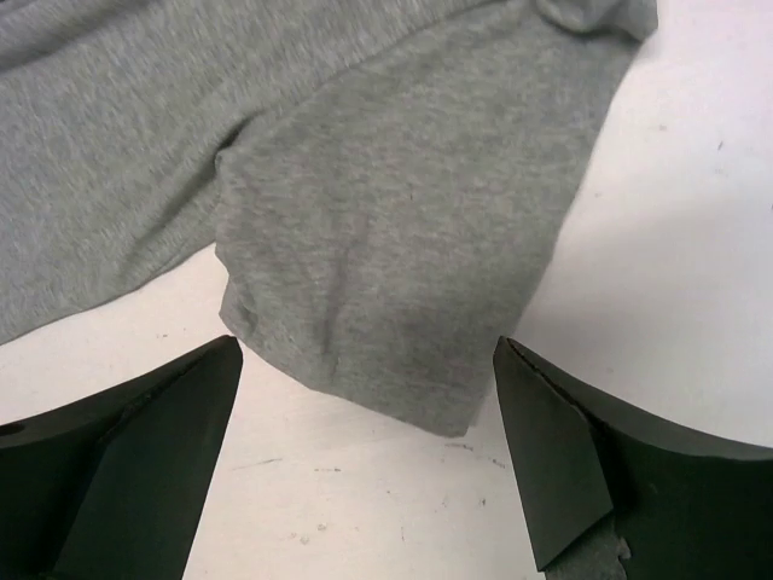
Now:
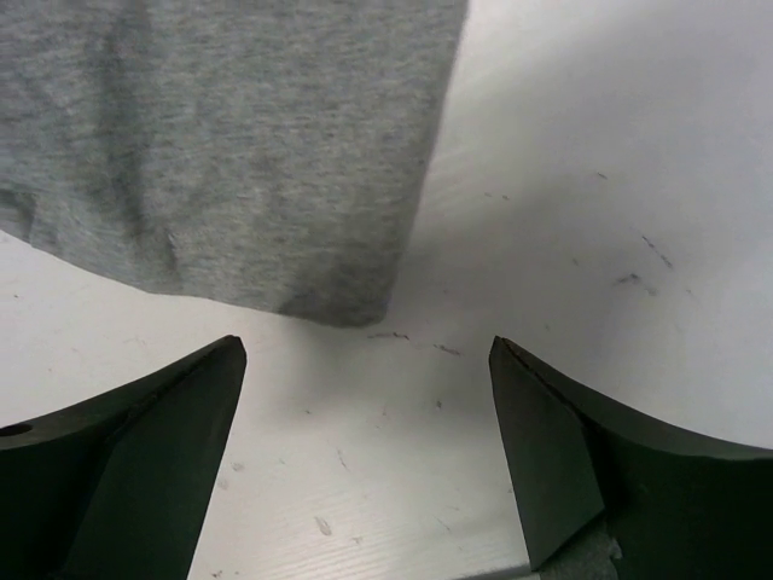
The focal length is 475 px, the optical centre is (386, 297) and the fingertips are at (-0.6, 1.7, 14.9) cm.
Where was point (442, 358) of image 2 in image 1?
[492, 468]
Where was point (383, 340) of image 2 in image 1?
[455, 448]
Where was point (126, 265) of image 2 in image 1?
[307, 370]
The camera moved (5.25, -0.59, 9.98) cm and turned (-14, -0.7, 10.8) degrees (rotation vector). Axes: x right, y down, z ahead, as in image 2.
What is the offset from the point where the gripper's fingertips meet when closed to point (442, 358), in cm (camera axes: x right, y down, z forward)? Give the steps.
Match in image 1: (492, 468)
Lens distortion: small
Corrected for the turn = (492, 468) rotated by (14, 0.7, -10.8) degrees = (511, 324)
Shift in x = 511 − 442 = 69 px
Pixels from centre = 511 − 386 = 125 px
Depth = (focal length × move right − pixels from centre × move ahead) ÷ shift = (475 × 5.25 − 125 × 9.98) ÷ 69 = (2493.75 − 1247.5) ÷ 69 = 1246.25 ÷ 69 = 18.1 cm
Right of the camera = (x − centre x) × depth ÷ focal length = (442 − 386) × 18.1 ÷ 475 = 2.1 cm
Down from the camera = (y − centre y) × depth ÷ focal length = (358 − 297) × 18.1 ÷ 475 = 2.3 cm
Offset = (right, down, depth) − fingertips = (2.1, 2.3, 18.1) − (-0.6, 1.7, 14.9) = (2.7, 0.6, 3.2) cm
Would closing now pinch that exact spot? no
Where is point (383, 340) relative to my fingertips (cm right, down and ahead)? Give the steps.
Match in image 1: (455, 448)
Lens distortion: small
Corrected for the turn = (455, 448) rotated by (14, 0.7, -10.8) degrees = (473, 313)
Shift in x = 473 − 383 = 90 px
Pixels from centre = 473 − 386 = 87 px
Depth = (focal length × move right − pixels from centre × move ahead) ÷ shift = (475 × 5.25 − 87 × 9.98) ÷ 90 = (2493.75 − 868.26) ÷ 90 = 1625.49 ÷ 90 = 18.1 cm
Right of the camera = (x − centre x) × depth ÷ focal length = (383 − 386) × 18.1 ÷ 475 = -0.1 cm
Down from the camera = (y − centre y) × depth ÷ focal length = (340 − 297) × 18.1 ÷ 475 = 1.6 cm
Offset = (right, down, depth) − fingertips = (-0.1, 1.6, 18.1) − (-0.6, 1.7, 14.9) = (0.5, -0.1, 3.2) cm
Would closing now pinch that exact spot? no
